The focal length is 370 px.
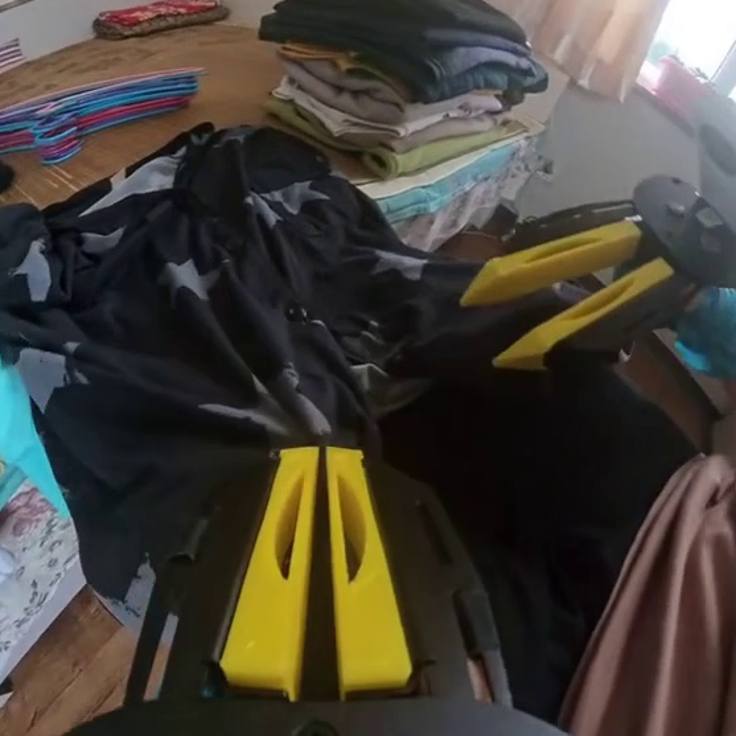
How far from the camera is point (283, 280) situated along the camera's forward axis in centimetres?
35.3

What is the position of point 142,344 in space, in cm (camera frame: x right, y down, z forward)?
(-18.9, -2.7, 28.1)

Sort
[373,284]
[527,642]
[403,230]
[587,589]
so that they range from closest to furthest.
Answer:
[527,642], [587,589], [373,284], [403,230]

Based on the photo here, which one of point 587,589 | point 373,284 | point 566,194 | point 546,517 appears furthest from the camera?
point 566,194

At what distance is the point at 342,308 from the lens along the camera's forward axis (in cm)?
35.6

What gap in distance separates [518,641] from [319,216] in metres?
0.460

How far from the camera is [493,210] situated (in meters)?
1.804

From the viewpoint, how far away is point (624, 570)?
19.4cm

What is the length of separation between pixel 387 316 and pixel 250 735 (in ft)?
1.106

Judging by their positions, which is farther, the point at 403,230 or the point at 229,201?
the point at 403,230

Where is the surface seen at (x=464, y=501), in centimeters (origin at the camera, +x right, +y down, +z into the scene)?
(7.2, 9.4, 25.5)

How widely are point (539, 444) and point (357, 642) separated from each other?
247 millimetres

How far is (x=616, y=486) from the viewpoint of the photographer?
0.785ft

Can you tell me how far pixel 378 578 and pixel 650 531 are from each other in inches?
9.95

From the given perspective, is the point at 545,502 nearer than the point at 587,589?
No

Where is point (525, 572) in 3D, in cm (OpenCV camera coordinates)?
(10.9, 13.1, 21.3)

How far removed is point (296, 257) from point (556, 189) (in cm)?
166.6

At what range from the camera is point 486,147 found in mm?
922

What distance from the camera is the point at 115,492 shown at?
0.192 m

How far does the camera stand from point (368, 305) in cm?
36.3

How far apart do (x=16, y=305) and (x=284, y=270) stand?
250 millimetres

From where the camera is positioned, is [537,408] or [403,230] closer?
[537,408]

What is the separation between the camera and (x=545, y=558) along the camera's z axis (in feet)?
0.734
